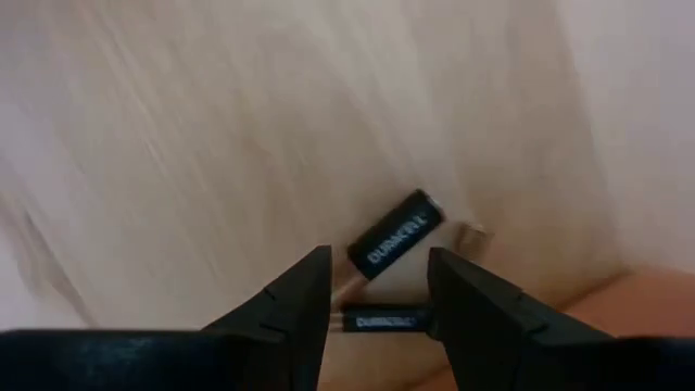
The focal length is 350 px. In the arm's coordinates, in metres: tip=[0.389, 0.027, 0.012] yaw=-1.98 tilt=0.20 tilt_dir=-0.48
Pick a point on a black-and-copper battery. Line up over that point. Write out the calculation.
Black-and-copper battery: at (414, 218)
Spot straight below the gripper: (381, 252)
Error right in the picture ≈ 0.010 m
Error up in the picture ≈ 0.011 m
Picture right, in the arm's axes = (cos(yaw), sin(yaw)) = (cos(-1.98), sin(-1.98)) = (-0.398, -0.917)
Picture up, in the arm's axes = (-sin(yaw), cos(yaw)) = (0.917, -0.398)
Move = error right * picture right + error up * picture up = 0.010 * (-0.398, -0.917) + 0.011 * (0.917, -0.398) = (0.006, -0.014) m
Goal = tip + move = (0.389, 0.027) + (0.006, -0.014) = (0.395, 0.013) m
Distance to move = sqrt(0.006^2 + (-0.014)^2) = 0.015 m
Already lined up (within 0.02 m)? 0.015 < 0.02, so yes
